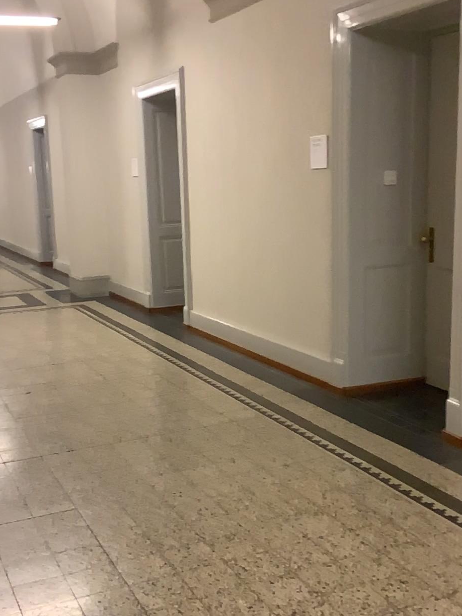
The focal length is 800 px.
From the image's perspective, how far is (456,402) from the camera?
14.4 ft

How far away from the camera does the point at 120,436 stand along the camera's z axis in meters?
4.64

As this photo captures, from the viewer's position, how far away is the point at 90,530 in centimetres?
343

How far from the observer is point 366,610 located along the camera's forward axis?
2.77 m

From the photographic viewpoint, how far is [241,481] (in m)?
3.94

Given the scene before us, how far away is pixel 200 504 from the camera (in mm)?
3681

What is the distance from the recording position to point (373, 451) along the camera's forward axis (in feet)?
14.1

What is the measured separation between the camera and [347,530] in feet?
11.1

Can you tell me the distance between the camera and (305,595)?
2884mm
